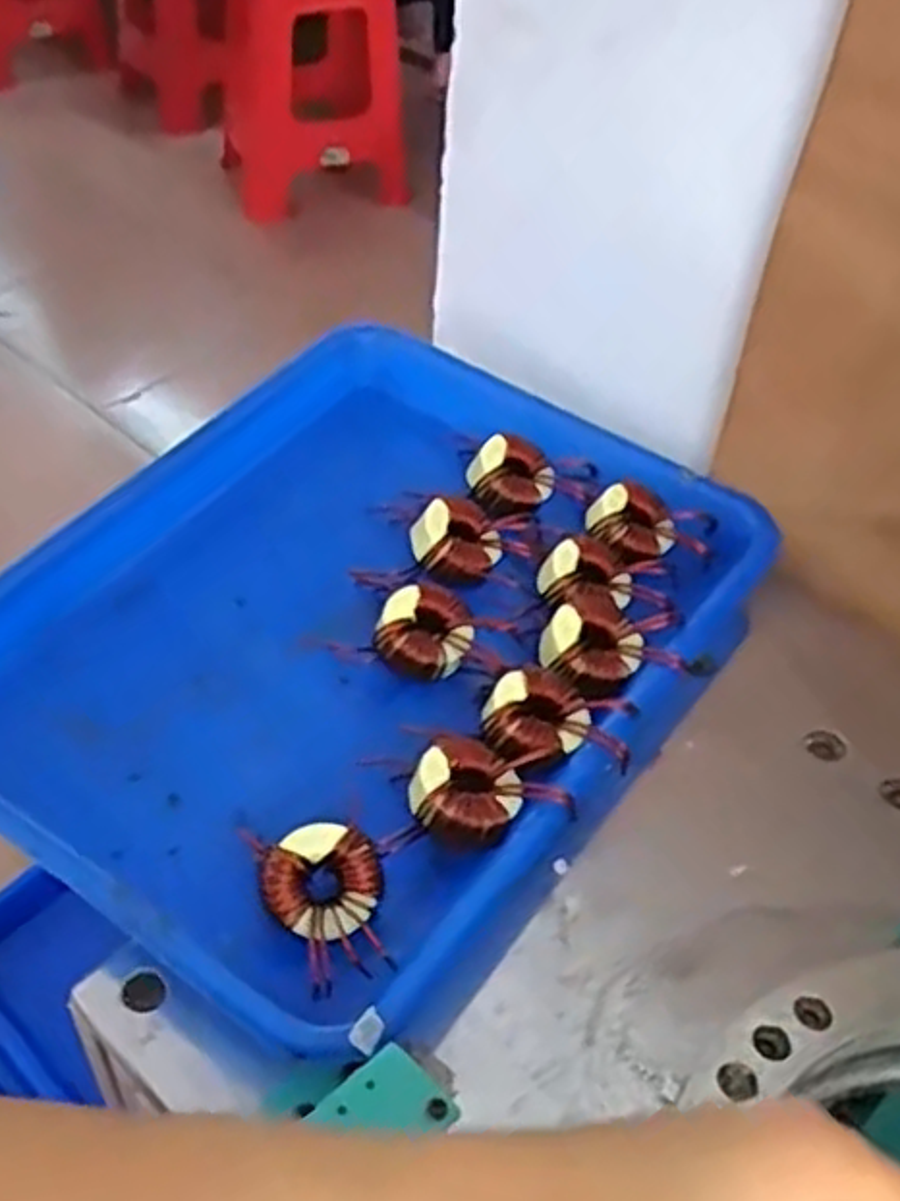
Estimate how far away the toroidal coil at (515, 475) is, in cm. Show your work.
Edges: (464, 476), (555, 476)
True size: about 4.3 cm
Size in the image = 555 - 464 = 91 px
Focal length: about 1120 px
Distance from the camera = focal length * true size / size in the image = 1120 * 4.3 / 91 = 52.9 cm
